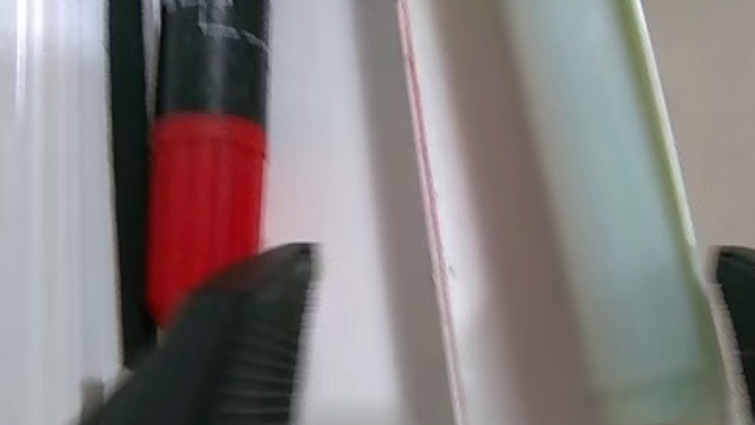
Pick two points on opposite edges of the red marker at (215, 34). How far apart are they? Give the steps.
Physical size: about 1.6 cm
Opposite edges: (162, 32), (266, 37)
Size in pixels = sqrt((266 - 162)^2 + (37 - 32)^2) = 104 px
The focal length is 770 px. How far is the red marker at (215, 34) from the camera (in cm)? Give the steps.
Distance = focal length * physical size / size in pixels = 770 * 1.6 / 104 = 11.8 cm
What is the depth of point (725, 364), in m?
0.110
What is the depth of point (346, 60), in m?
0.134
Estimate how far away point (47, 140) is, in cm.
11.7
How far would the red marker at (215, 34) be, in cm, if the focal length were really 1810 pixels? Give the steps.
Distance = focal length * physical size / size in pixels = 1810 * 1.6 / 104 = 27.8 cm
